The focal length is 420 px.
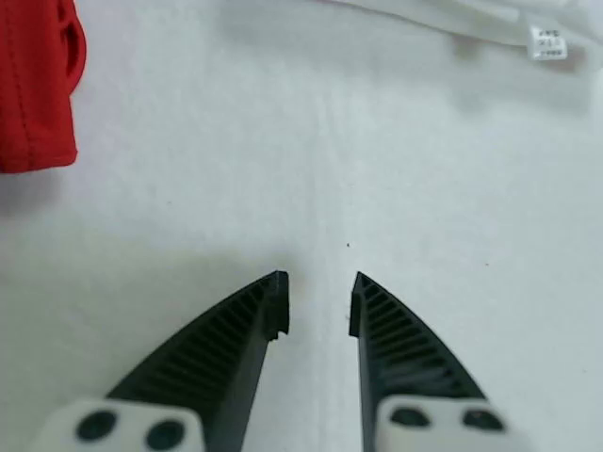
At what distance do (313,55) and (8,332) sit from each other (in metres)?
0.130

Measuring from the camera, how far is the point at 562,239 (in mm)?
173

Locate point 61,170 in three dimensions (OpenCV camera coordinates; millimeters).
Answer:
(-75, -17, 128)

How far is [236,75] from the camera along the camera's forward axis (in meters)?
0.146

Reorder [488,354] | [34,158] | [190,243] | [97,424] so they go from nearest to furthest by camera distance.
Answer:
[97,424] < [34,158] < [190,243] < [488,354]

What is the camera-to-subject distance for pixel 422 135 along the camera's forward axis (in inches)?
6.38

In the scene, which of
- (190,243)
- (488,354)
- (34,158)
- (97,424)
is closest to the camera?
(97,424)

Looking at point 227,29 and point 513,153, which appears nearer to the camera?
point 227,29

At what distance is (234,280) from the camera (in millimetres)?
137

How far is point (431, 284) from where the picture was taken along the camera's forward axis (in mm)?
155

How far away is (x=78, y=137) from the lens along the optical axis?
0.130m

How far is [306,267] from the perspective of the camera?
143 mm

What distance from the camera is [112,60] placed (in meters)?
0.136

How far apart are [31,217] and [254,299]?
7.0cm

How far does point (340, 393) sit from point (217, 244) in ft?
0.209

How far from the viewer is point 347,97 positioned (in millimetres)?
156

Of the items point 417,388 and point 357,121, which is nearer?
point 417,388

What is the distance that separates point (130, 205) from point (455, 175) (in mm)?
117

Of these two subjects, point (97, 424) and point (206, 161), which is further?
point (206, 161)

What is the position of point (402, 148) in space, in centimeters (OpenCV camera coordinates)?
(3.4, -2.9, 15.9)

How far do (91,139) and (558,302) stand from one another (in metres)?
0.178

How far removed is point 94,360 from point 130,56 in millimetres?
94

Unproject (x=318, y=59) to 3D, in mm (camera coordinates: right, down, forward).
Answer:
(3, -61, 155)
